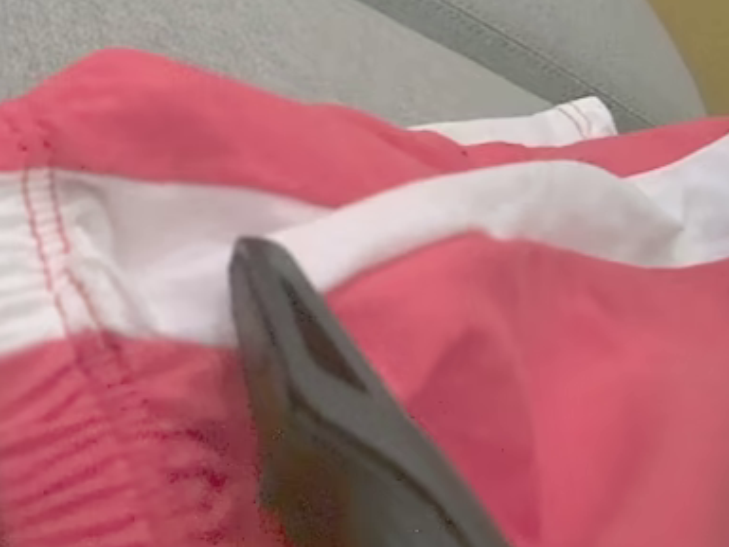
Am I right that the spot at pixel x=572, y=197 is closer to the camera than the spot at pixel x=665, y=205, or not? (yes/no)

Yes

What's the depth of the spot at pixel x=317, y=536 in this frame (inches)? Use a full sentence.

From the lens, the spot at pixel x=317, y=536 is about 3.4 in away.

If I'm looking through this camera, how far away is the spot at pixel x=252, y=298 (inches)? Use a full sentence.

The estimated depth of the spot at pixel x=252, y=298 from the camera is 3.8 in.

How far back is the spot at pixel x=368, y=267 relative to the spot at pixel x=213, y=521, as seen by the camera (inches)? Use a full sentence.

The extra depth of the spot at pixel x=368, y=267 over the spot at pixel x=213, y=521 is 1.5 in.

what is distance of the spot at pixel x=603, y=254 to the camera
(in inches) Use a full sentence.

The spot at pixel x=603, y=254 is at a depth of 9.1 in.

